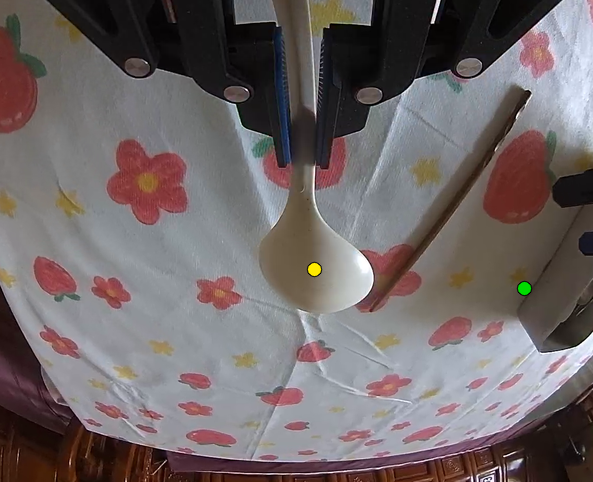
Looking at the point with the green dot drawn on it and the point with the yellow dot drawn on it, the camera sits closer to the point with the yellow dot drawn on it.
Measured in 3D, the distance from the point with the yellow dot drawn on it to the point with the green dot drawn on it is 267 millimetres.
